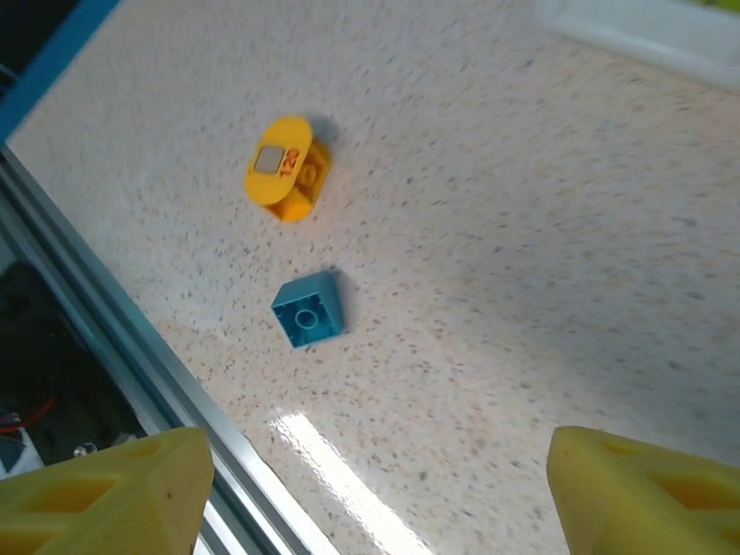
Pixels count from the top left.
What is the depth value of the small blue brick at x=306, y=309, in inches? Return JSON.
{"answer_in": 10.3}
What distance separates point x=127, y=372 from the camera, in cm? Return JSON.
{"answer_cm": 32.6}
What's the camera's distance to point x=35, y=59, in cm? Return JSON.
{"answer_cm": 48.8}
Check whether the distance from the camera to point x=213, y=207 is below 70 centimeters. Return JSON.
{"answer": true}
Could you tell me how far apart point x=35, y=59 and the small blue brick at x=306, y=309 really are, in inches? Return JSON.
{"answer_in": 18.7}
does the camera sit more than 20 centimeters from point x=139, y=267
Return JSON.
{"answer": true}
